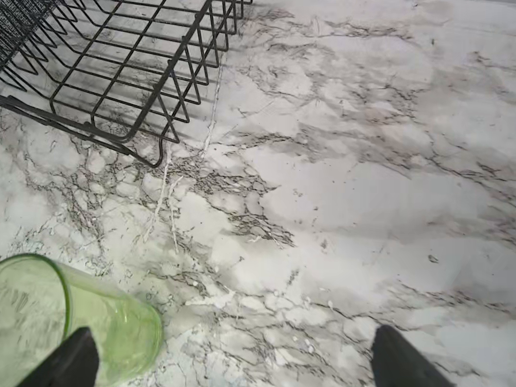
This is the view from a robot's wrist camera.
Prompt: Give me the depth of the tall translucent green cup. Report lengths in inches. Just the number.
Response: 8.2

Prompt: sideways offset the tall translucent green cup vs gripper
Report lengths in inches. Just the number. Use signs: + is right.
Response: -5.7

